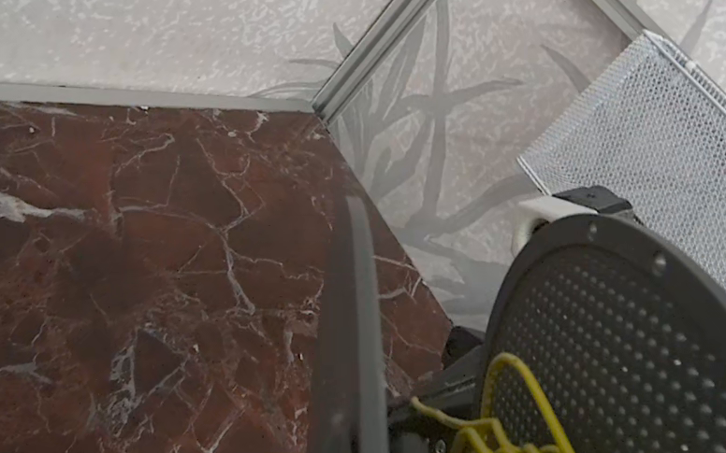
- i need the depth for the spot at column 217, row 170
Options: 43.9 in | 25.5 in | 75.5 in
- 25.5 in
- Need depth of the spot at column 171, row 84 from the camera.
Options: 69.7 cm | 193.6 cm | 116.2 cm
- 69.7 cm
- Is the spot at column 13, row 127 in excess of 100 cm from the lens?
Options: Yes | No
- No
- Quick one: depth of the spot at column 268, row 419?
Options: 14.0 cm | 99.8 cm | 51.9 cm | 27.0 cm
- 51.9 cm
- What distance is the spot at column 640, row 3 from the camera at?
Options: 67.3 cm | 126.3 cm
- 67.3 cm
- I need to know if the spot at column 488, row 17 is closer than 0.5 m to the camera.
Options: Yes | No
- No
